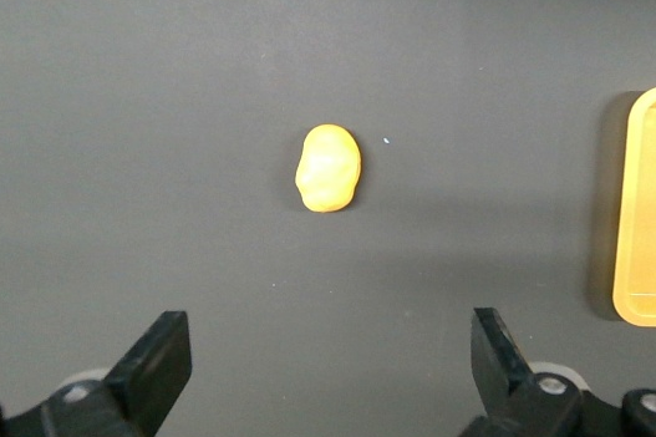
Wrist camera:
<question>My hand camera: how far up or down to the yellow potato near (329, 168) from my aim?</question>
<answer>Up: 2.2cm.</answer>
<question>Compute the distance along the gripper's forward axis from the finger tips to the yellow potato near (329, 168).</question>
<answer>33.6cm.</answer>
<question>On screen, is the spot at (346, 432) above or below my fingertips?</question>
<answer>Below.</answer>
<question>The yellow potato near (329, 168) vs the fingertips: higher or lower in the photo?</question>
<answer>Higher.</answer>
